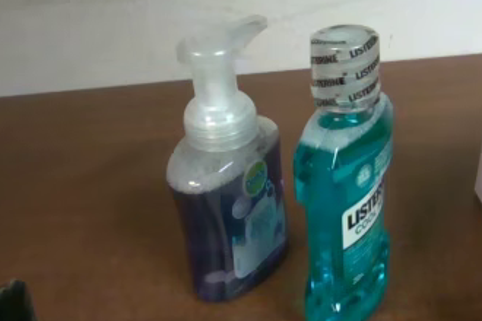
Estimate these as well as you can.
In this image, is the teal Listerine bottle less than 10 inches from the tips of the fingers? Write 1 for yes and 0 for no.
1
